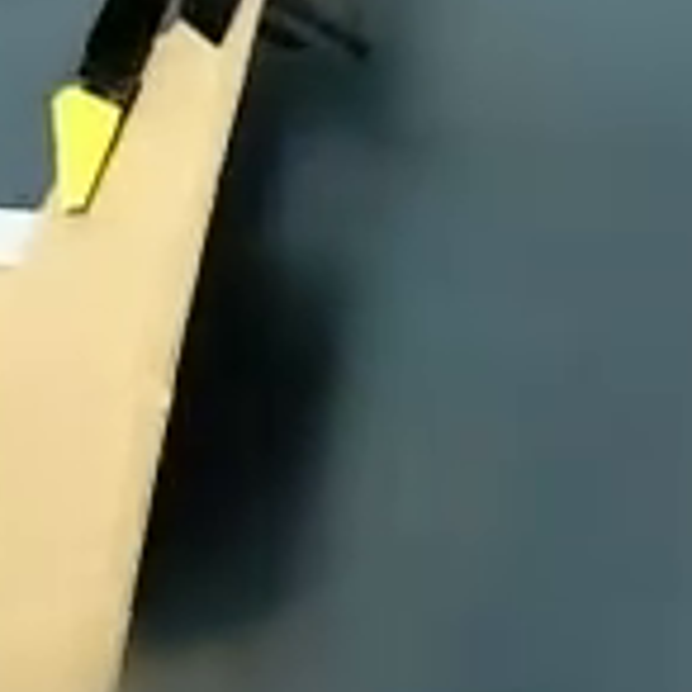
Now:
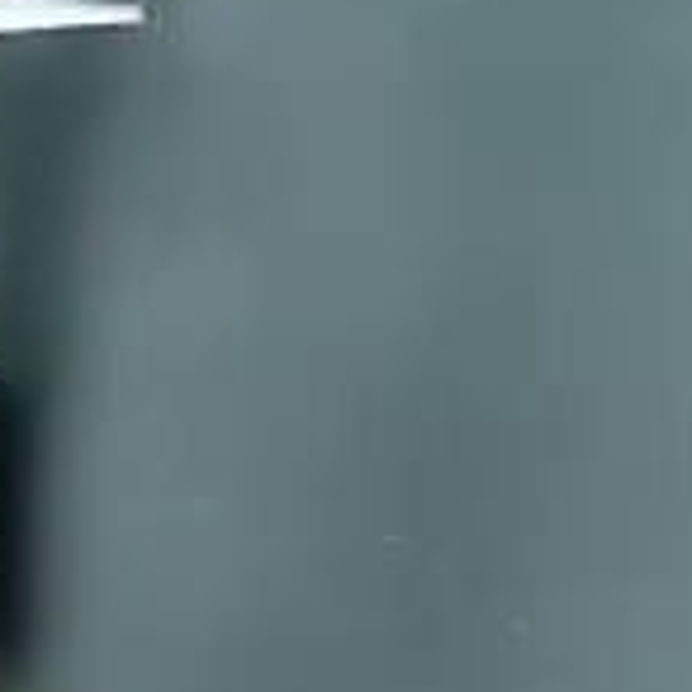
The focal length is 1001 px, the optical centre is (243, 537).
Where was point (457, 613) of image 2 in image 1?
[375, 497]
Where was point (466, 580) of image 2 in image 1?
[386, 470]
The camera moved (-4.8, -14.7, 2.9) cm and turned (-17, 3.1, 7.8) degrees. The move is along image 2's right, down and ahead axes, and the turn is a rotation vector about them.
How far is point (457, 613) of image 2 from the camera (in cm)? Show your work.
Match in image 1: (375, 497)
Lens distortion: small
Corrected for the turn = (375, 497) rotated by (17, -3.1, -7.8) degrees = (298, 173)
Disparity in y = 173 − 613 = -440 px
Pixels from centre = 173 − 537 = -364 px
Depth = (focal length × move down − pixels from centre × move ahead) / disparity = (1001 × (-14.7) − (-364) × 2.9) / (-440) = (-14714.7 − (-1055.6)) / (-440) = -13659.1 / (-440) = 31.0 cm
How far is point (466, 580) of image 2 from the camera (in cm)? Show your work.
Match in image 1: (386, 470)
Lens distortion: small
Corrected for the turn = (386, 470) rotated by (17, -3.1, -7.8) degrees = (307, 142)
Disparity in y = 142 − 580 = -438 px
Pixels from centre = 142 − 537 = -395 px
Depth = (focal length × move down − pixels from centre × move ahead) / disparity = (1001 × (-14.7) − (-395) × 2.9) / (-438) = (-14714.7 − (-1145.5)) / (-438) = -13569.2 / (-438) = 31.0 cm
